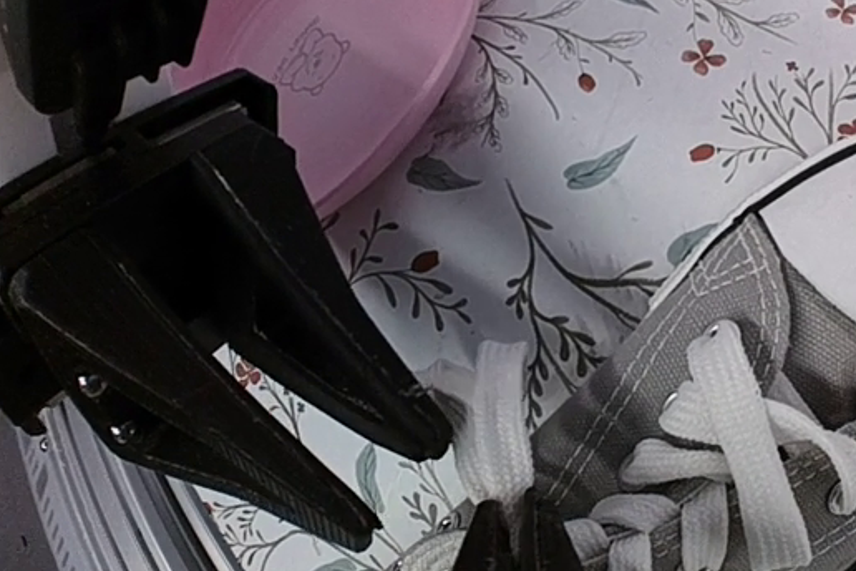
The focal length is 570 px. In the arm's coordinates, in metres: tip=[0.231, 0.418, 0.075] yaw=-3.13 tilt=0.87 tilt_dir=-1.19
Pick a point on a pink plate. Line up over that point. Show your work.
Pink plate: at (350, 10)
Going straight down, the gripper lands at: (608, 485)
Error right in the picture ≈ -0.104 m
Error up in the picture ≈ 0.205 m
Picture right, in the arm's axes = (cos(yaw), sin(yaw)) = (cos(-3.13), sin(-3.13)) = (-1.000, -0.012)
Picture up, in the arm's axes = (-sin(yaw), cos(yaw)) = (0.012, -1.000)
Move = error right · picture right + error up · picture up = -0.104 · (-1.000, -0.012) + 0.205 · (0.012, -1.000) = (0.106, -0.204) m
Goal = tip + move = (0.231, 0.418) + (0.106, -0.204) = (0.337, 0.214) m
Length of the move = √(0.106² + (-0.204)²) = 0.230 m
Lined up before moving (within 0.02 m)? 0.230 ≥ 0.02, so no
